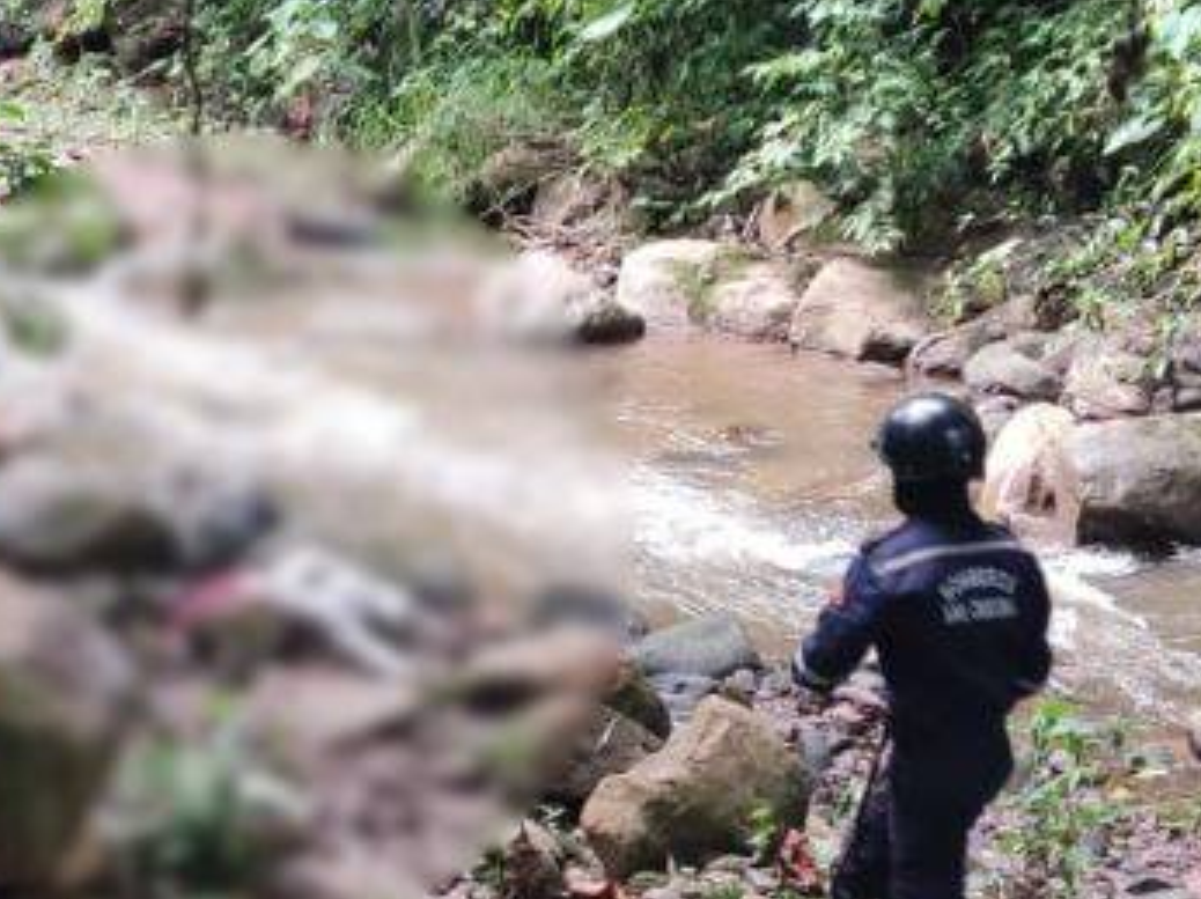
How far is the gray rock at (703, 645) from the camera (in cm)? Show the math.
Opposite edges: (632, 660), (753, 640)
True size: about 35.4 cm
Size in pixels = sqrt((753 - 632)^2 + (660 - 640)^2) = 123 px
Focal length: about 1860 px
Depth = focal length * true size / size in pixels = 1860 * 35.4 / 123 = 535.3 cm
